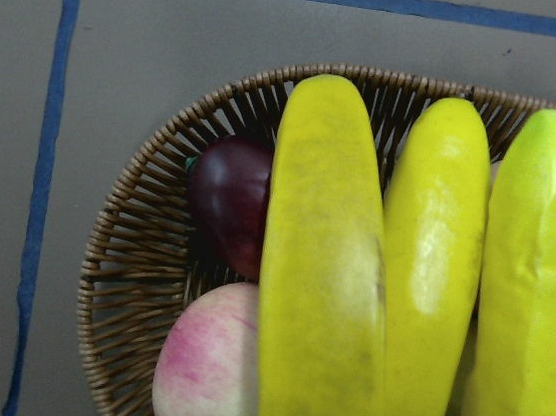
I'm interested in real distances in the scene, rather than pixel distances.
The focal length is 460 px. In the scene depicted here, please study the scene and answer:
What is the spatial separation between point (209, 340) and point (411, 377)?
74 millimetres

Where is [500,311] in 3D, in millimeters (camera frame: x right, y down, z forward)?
(71, 33, 150)

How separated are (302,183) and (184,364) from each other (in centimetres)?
8.8

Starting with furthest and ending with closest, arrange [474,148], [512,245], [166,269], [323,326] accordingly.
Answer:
[166,269]
[474,148]
[512,245]
[323,326]

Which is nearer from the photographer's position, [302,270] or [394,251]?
[302,270]

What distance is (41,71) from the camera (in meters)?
0.255

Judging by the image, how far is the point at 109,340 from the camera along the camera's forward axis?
23.0cm

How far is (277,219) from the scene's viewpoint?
5.54 inches

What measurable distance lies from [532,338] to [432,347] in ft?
0.099

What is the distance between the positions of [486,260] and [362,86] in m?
0.098

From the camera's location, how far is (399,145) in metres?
0.241

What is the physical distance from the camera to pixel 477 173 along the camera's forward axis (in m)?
0.171

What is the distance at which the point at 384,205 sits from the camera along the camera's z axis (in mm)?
184

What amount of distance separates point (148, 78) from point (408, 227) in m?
0.167

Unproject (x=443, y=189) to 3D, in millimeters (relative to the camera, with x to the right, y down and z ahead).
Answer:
(60, -7, 171)

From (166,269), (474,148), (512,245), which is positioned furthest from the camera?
(166,269)

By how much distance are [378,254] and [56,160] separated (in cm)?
20.0

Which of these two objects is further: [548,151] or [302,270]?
[548,151]

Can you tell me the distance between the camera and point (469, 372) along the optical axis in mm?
159

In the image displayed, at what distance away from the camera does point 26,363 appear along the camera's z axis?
0.847ft

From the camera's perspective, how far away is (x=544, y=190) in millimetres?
148

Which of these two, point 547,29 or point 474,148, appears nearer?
point 474,148

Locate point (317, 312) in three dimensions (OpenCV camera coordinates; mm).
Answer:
(11, 28, 126)
